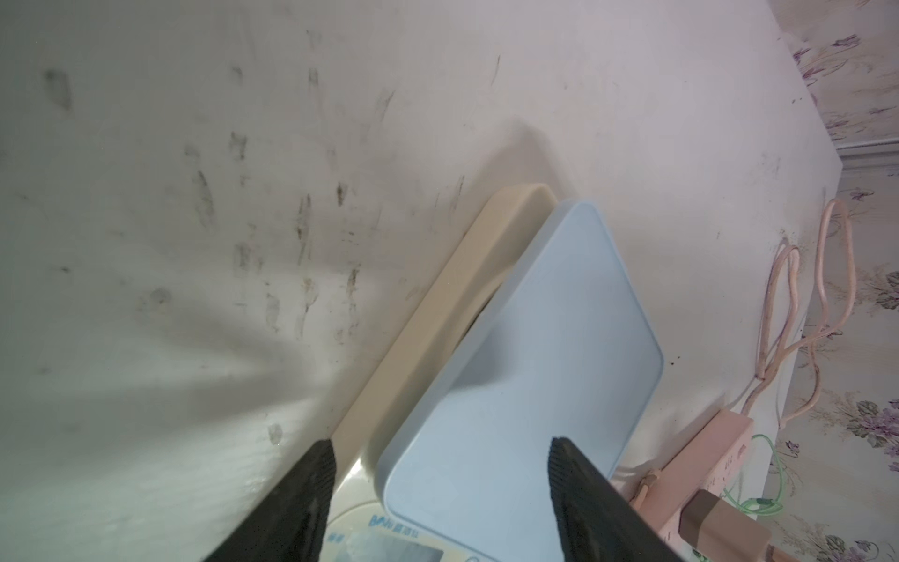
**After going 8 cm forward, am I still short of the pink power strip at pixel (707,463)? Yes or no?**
yes

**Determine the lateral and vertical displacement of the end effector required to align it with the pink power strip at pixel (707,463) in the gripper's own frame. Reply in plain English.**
In the gripper's own frame, pointing the fingers straight at the pink power strip at pixel (707,463) calls for a shift of 24.8 cm to the right and 19.2 cm down.

